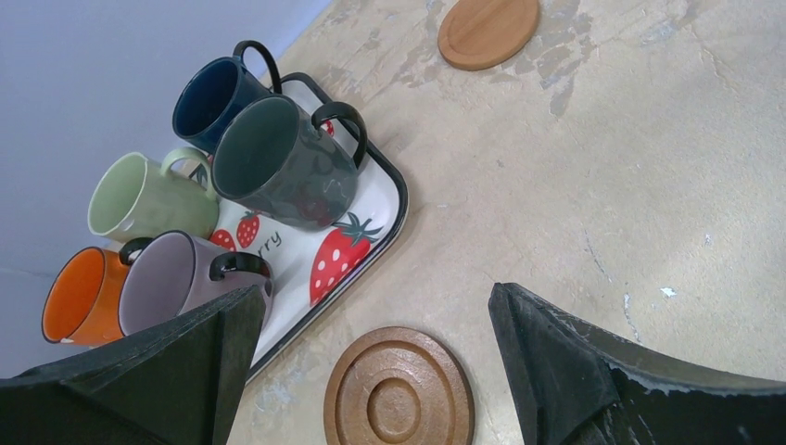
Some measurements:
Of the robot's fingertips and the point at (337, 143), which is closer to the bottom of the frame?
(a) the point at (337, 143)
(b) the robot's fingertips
(b) the robot's fingertips
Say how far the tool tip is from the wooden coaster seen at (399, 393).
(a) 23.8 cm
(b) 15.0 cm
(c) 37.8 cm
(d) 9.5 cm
(b) 15.0 cm
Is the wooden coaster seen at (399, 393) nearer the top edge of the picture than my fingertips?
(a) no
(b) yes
(a) no
